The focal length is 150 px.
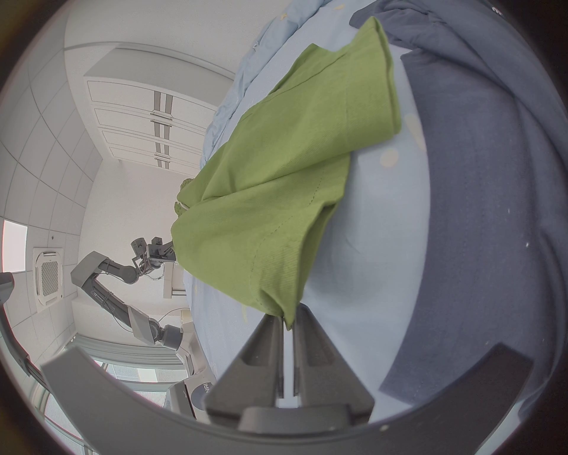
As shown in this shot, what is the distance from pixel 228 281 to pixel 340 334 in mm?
86

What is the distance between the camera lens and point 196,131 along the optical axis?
1328mm

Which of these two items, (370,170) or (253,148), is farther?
(253,148)

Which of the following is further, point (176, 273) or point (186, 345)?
point (176, 273)

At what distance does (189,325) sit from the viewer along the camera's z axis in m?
0.445

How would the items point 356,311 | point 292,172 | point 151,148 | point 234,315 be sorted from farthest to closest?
point 151,148 > point 234,315 > point 292,172 > point 356,311

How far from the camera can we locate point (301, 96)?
99 millimetres

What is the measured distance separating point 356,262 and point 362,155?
6.0 cm

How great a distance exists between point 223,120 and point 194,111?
2.696 ft

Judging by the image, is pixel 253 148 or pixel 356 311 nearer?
pixel 356 311

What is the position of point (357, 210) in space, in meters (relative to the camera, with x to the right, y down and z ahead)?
(0.040, -0.009, 0.077)

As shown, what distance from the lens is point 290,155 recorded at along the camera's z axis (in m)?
0.095

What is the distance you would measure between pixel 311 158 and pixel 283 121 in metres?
0.048

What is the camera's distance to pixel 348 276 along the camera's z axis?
0.075m

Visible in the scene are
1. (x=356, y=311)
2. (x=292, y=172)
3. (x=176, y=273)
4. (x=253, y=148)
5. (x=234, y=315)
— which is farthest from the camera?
(x=176, y=273)

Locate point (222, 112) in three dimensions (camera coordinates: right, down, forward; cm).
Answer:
(-31.1, -58.8, 63.3)

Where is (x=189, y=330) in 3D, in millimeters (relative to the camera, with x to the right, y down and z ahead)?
(-328, 358, 422)

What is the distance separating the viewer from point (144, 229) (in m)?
2.413

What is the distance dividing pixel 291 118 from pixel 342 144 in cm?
5.3

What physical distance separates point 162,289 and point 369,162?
12.609 feet

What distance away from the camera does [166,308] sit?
101.78 inches

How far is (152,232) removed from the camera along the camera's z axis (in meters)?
2.530

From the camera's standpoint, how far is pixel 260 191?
4.61 inches
